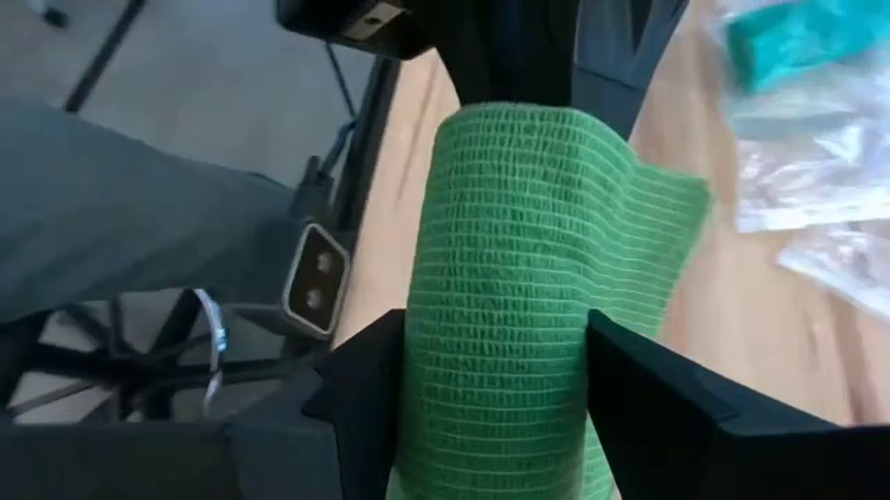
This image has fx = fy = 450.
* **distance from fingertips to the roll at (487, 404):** 29 millimetres
